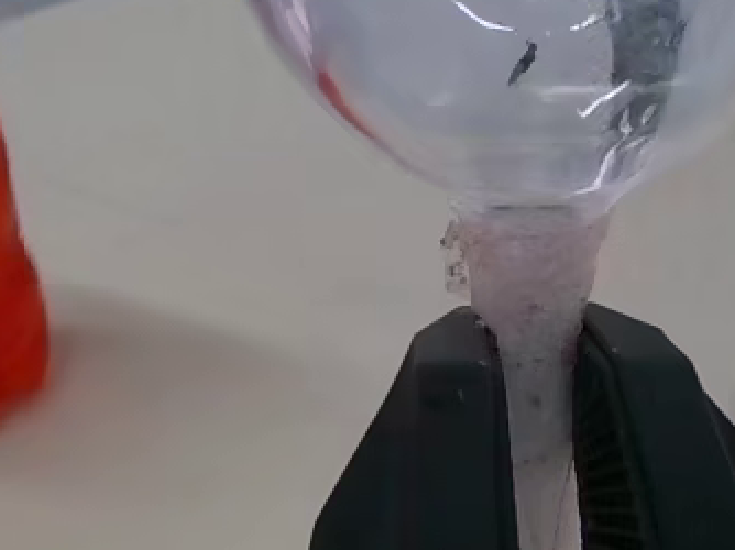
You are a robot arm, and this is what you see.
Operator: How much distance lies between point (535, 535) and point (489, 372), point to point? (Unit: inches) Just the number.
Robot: 1.1
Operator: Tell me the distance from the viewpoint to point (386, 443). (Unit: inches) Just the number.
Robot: 2.7
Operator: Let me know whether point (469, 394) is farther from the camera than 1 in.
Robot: Yes
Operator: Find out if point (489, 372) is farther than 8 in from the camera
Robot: No
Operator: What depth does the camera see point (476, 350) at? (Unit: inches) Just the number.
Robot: 3.2
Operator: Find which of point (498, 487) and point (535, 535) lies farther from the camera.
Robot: point (535, 535)
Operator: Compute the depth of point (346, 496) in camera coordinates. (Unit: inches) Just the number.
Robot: 2.6
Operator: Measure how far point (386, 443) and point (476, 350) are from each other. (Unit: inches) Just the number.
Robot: 0.7
